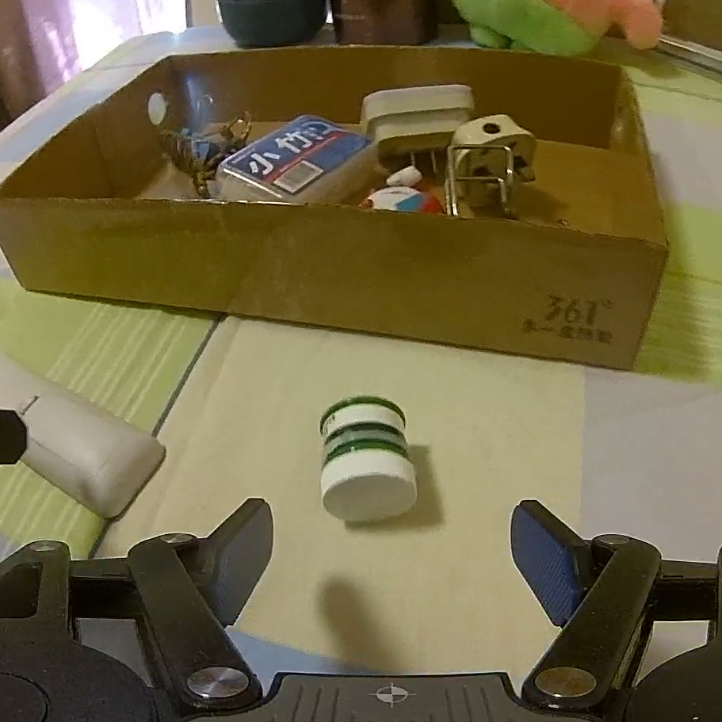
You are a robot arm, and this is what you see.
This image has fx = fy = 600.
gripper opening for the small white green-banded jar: 28 mm
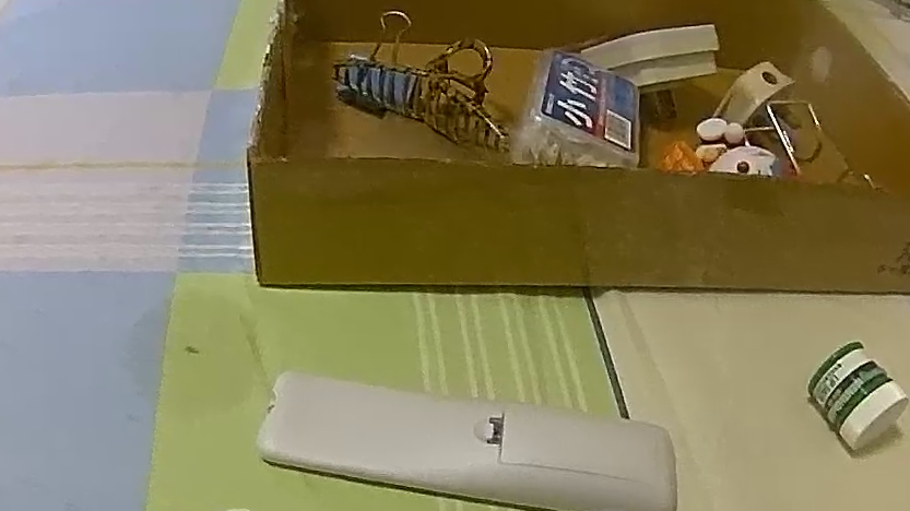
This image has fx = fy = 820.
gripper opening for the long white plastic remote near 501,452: 35 mm
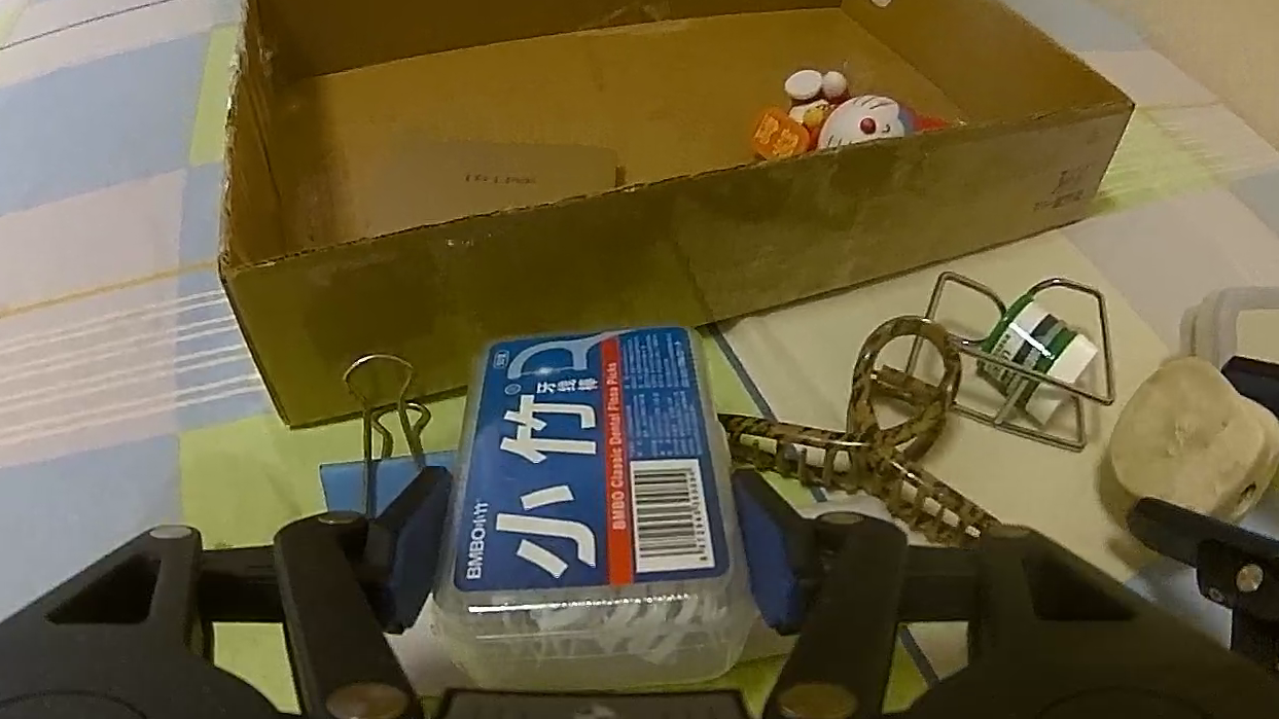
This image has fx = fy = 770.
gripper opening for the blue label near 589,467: 46 mm
